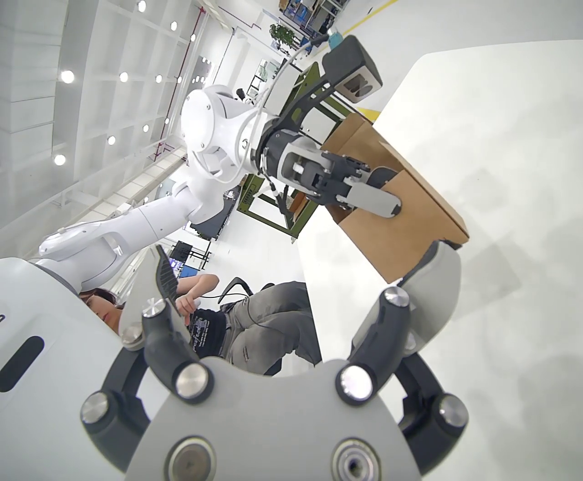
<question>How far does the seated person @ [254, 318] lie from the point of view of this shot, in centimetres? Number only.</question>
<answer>95.6</answer>
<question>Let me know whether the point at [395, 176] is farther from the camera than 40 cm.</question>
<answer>No</answer>
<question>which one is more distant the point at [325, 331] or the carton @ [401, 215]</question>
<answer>point at [325, 331]</answer>
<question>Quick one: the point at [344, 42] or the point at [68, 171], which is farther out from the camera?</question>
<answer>point at [68, 171]</answer>
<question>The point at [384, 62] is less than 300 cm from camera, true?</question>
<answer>Yes</answer>
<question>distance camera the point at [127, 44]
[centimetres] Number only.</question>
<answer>378.5</answer>
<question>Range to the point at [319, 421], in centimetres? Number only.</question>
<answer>5.1</answer>
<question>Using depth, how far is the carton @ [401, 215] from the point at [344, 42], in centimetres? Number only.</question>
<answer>15.5</answer>
